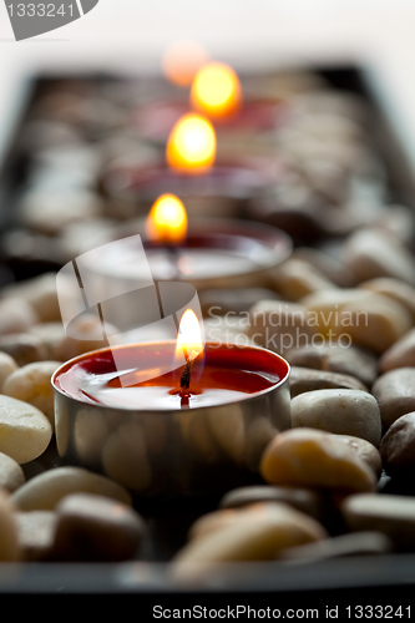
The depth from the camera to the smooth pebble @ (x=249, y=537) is 16.7 centimeters.
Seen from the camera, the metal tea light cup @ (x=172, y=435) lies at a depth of 18.4 centimeters.
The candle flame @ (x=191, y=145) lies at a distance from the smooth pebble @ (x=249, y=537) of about 19.7 centimeters.
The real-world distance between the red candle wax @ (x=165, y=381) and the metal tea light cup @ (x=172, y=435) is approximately 1.7 centimeters.
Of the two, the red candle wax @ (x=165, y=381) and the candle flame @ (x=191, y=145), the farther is the candle flame.
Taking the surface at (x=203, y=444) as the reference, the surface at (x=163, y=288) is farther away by 5.4 centimeters.
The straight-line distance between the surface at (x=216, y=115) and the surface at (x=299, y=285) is 17.4 centimeters.
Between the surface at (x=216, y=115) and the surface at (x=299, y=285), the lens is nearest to the surface at (x=299, y=285).
